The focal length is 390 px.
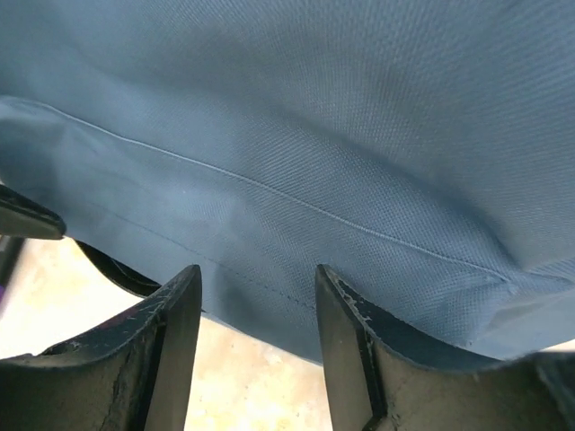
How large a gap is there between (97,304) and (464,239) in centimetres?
35.1

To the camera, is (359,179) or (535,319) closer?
(359,179)

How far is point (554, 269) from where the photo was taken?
0.400 ft

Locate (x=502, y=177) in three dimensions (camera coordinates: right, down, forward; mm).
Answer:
(56, -10, 103)

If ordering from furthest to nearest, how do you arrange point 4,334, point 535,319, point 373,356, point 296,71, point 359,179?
point 4,334 → point 535,319 → point 359,179 → point 296,71 → point 373,356

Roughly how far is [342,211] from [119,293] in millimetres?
307

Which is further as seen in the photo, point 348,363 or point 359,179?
point 359,179

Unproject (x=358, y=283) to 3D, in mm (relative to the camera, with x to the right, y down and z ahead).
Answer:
(25, 25, 143)

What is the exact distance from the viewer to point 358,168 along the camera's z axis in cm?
12.6

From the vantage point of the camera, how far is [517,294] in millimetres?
129

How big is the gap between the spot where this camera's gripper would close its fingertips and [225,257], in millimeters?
19

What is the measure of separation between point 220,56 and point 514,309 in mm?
130

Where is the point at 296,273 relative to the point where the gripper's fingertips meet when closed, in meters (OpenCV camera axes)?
(0.014, 0.001, 0.001)

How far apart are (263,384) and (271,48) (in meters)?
0.29

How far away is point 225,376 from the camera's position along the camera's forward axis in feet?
1.09

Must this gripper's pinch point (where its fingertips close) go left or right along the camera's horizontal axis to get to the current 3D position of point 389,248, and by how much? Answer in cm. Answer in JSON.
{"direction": "right", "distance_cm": 4.6}

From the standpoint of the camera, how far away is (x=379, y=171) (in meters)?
0.12

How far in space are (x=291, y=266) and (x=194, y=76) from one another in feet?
0.25

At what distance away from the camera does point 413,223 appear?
0.13 metres

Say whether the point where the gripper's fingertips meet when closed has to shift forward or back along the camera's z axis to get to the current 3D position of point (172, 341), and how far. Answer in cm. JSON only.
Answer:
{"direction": "back", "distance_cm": 5.4}

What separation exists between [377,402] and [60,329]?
0.39 m

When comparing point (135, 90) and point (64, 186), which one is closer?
point (135, 90)

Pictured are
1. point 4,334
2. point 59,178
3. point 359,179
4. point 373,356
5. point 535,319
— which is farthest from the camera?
point 4,334

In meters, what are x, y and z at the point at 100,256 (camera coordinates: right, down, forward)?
(-0.095, 0.021, 0.192)

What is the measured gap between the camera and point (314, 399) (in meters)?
0.32

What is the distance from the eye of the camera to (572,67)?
77 mm

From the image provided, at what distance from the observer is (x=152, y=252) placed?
17.4cm
